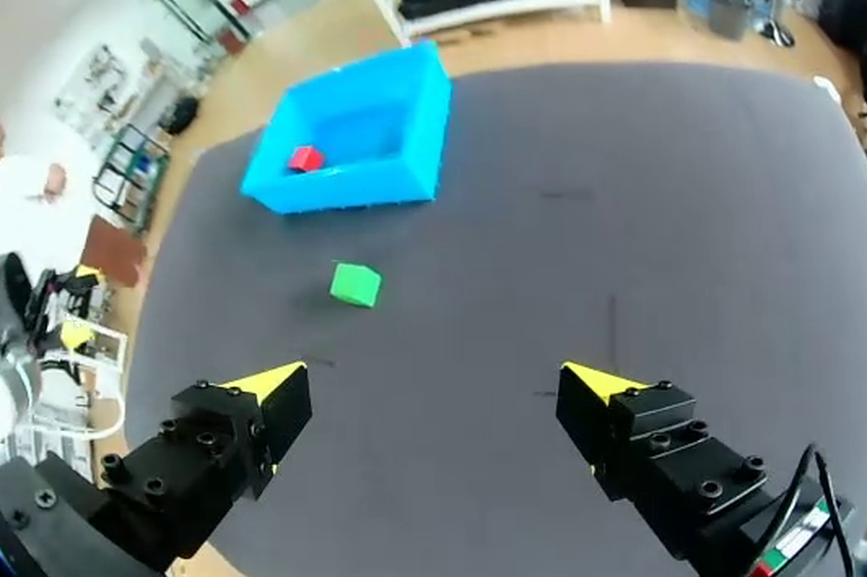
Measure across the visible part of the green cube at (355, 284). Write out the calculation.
Actual span ~ 4.1 cm
Opposite edges: (334, 279), (378, 290)
Span in the image = sqrt((378 - 334)**2 + (290 - 279)**2) = 45 px
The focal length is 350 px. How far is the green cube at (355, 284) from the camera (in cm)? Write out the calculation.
Distance = focal length * actual span / span in the image = 350 * 4.1 / 45 = 31.9 cm
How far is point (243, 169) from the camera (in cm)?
49.6
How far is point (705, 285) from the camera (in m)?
0.21
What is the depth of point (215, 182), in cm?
52.5
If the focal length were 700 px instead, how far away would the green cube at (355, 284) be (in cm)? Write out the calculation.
Distance = focal length * actual span / span in the image = 700 * 4.1 / 45 = 63.8 cm
